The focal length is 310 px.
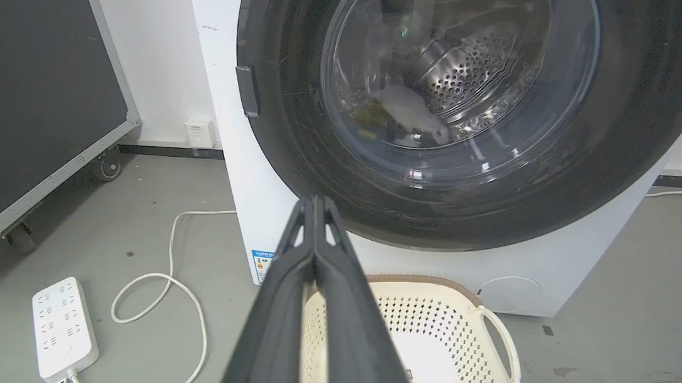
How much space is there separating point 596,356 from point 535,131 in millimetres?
481

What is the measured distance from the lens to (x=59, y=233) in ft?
2.693

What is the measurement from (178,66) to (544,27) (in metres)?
0.974

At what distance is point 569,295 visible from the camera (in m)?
0.572

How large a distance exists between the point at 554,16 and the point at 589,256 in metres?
0.378

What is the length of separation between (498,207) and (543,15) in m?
0.230

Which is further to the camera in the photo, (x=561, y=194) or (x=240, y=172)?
(x=240, y=172)

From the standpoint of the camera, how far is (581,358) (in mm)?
585

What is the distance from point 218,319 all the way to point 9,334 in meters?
0.456

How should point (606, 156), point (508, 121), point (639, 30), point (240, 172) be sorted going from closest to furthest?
point (639, 30), point (606, 156), point (508, 121), point (240, 172)

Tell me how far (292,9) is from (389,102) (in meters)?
0.176

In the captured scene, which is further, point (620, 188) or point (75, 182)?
point (75, 182)

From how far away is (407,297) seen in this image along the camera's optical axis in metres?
0.557

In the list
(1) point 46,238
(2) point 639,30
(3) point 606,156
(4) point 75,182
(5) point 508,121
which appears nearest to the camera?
(2) point 639,30

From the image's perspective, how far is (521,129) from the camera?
16.63 inches

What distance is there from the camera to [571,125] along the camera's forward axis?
368 millimetres

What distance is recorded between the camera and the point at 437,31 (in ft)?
1.216

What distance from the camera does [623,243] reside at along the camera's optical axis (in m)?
0.812

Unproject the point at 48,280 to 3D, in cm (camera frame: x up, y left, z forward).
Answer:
(-22.4, 72.9, 69.0)

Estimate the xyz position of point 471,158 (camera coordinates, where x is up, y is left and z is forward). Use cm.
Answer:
(4.6, -18.3, 44.4)

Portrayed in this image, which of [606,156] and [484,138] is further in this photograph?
[484,138]

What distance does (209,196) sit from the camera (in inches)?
37.73

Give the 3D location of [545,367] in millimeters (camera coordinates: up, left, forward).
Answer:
(-320, -370, 572)
